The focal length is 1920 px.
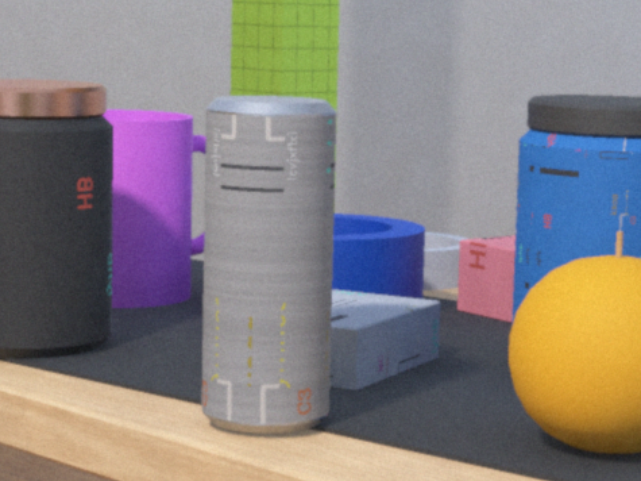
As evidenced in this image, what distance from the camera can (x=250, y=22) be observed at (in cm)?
273.4

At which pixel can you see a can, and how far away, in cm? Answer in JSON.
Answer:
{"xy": [267, 262], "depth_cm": 76.7}

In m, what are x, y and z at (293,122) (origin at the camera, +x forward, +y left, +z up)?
(0.762, 0.011, 0.047)

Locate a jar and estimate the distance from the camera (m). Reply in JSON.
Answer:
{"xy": [26, 218], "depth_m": 0.905}

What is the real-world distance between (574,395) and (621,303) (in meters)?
0.04

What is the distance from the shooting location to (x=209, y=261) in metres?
0.78

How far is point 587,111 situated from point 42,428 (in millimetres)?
280

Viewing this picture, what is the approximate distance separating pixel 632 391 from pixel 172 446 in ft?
0.62

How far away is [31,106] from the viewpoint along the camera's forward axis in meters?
0.90

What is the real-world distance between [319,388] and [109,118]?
389 millimetres

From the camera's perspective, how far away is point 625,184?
852 millimetres

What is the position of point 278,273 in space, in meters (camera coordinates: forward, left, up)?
(0.768, 0.017, -0.013)

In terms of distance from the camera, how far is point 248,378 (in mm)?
775

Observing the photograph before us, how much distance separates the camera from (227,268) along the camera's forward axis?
0.77 metres

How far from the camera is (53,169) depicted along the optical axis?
35.66 inches

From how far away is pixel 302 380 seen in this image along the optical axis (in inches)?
30.67
